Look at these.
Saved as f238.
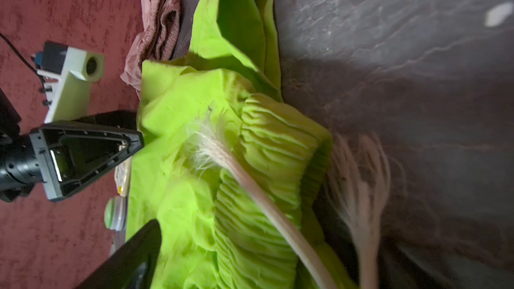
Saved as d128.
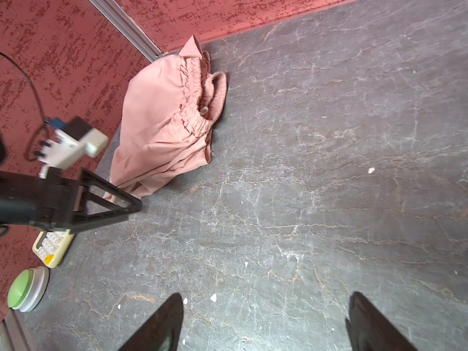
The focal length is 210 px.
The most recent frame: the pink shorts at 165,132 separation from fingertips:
15.9 inches
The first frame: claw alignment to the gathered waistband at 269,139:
right by 0.3 inches, then up by 1.5 inches
